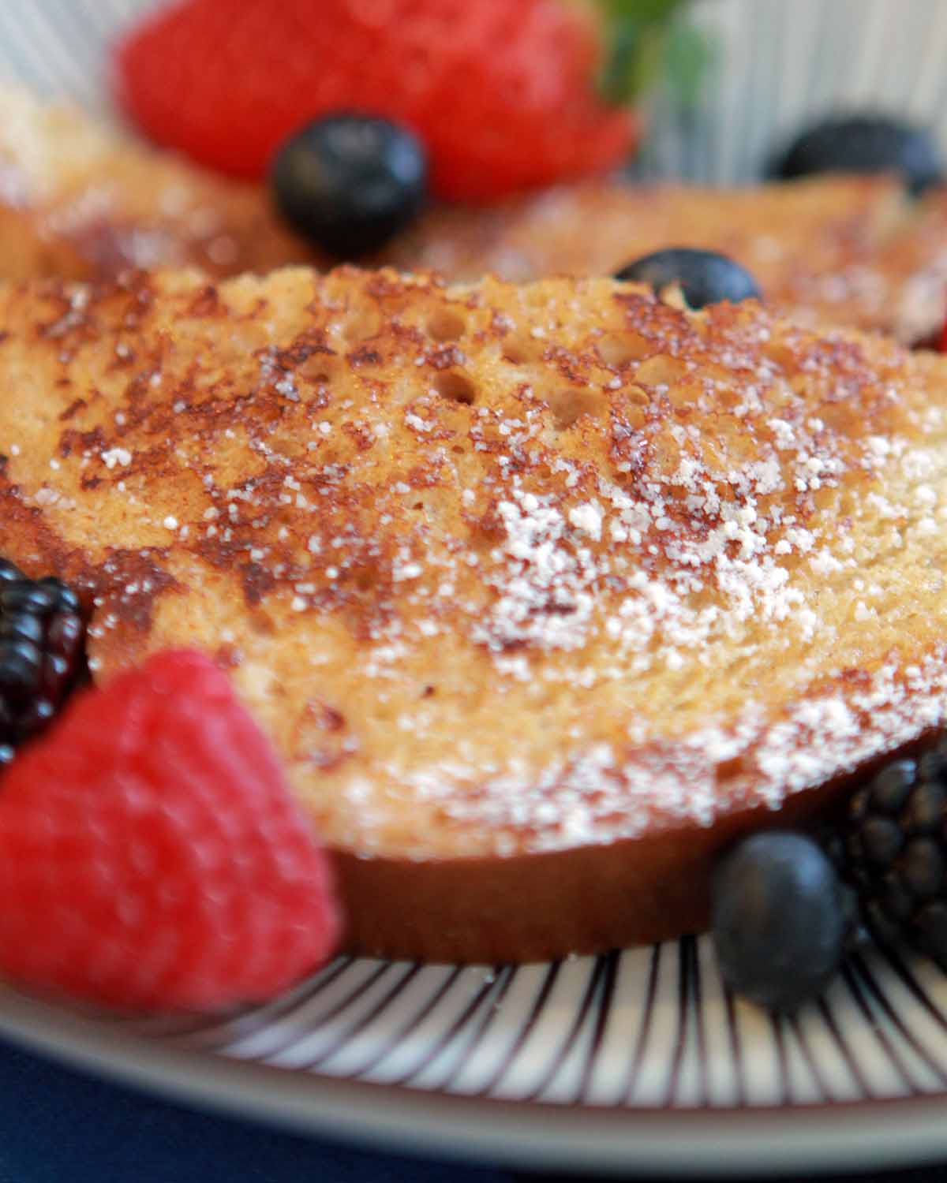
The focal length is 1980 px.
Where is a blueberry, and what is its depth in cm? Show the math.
Position in the image: (778, 918)
Edges: (773, 830), (783, 1008)
Apparent size = sqrt((783 - 773)^2 + (1008 - 830)^2) = 178 px
Actual size ≈ 1.5 cm
Distance = focal length * actual size / apparent size = 1980 * 1.5 / 178 = 16.7 cm
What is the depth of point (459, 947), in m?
0.174
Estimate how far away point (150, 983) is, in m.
0.159
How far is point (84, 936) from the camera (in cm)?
15.8
